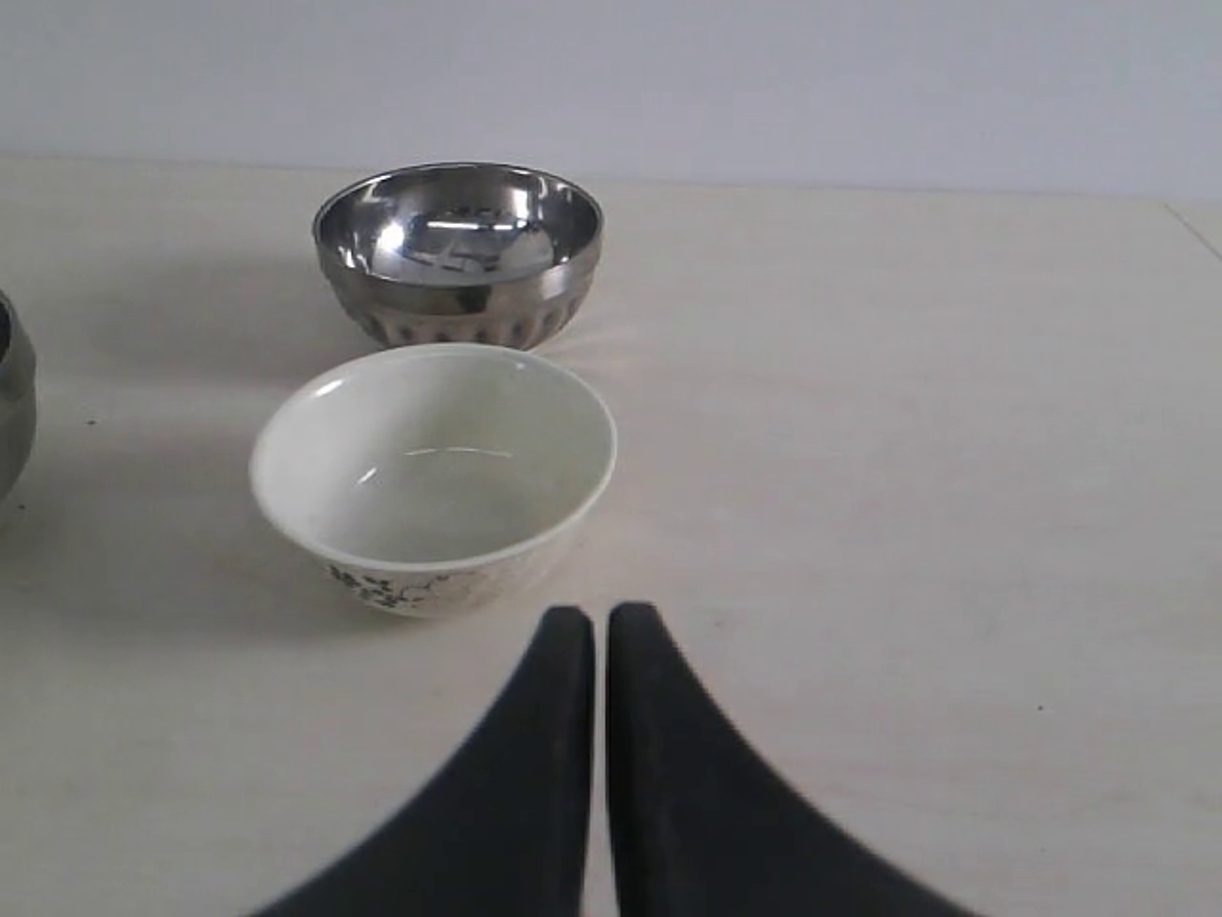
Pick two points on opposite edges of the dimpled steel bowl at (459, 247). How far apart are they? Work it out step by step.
True size ≈ 12.8 cm
Edges: (317, 253), (600, 257)
Size in pixels = √((600 − 317)² + (257 − 253)²) = 283 px
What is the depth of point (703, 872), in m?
0.064
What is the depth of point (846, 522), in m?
0.390
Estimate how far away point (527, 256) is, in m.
0.486
